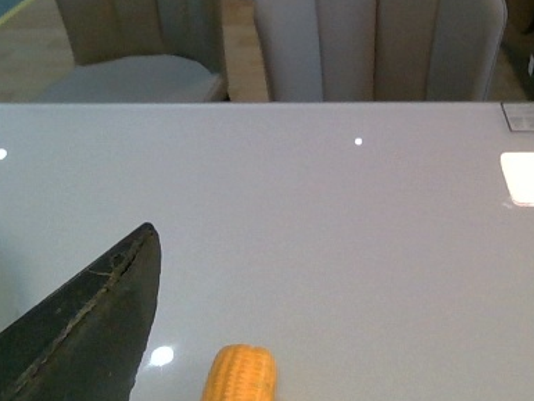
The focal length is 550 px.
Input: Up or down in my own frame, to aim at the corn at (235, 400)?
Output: down
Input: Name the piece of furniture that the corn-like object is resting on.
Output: A white table
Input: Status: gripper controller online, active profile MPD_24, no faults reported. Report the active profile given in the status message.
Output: The active profile is MPD_24.
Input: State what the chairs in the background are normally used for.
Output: Chairs are normally used for sitting on.
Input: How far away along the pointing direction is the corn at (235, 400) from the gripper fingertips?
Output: 6 inches
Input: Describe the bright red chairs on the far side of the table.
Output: The chairs on the far side of the table are not bright red; they look grey and brownish.
